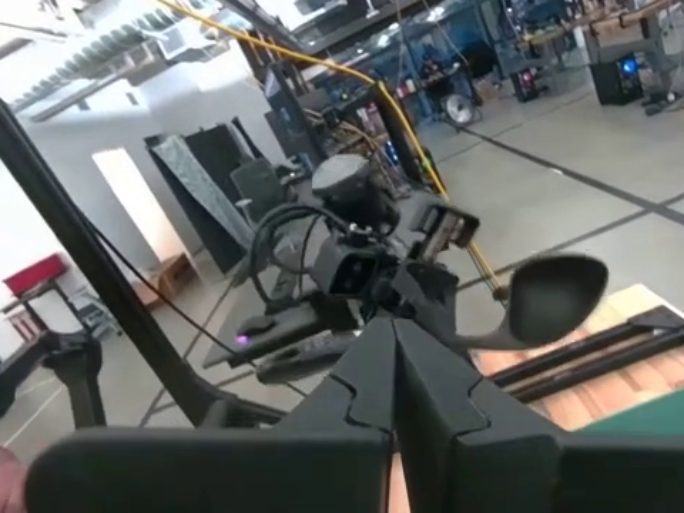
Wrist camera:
Order the point at x=680, y=466 and the point at x=626, y=124 by distance to the camera: which is closest? Reply in plain English.
the point at x=680, y=466
How far into the scene is the point at x=335, y=32, counting from the camera? Report lengths in centimeters. Reply in plain English.
Depth: 575 cm.
How far away does the point at x=7, y=40 sit from the point where this was shot? Report lengths in centimeters. Reply in plain English.
Looks like 411 cm.
Please report the distance between the lens and the point at x=479, y=178. Report lengths in centimeters. Reply in plain English.
Around 466 cm.
how far is it the point at x=335, y=32 to the point at x=626, y=79
Report lengths in centimeters. Reply in plain English.
The distance is about 334 cm.
700 cm — is the point at x=626, y=79 closer than that to the camera? Return a boolean.
True
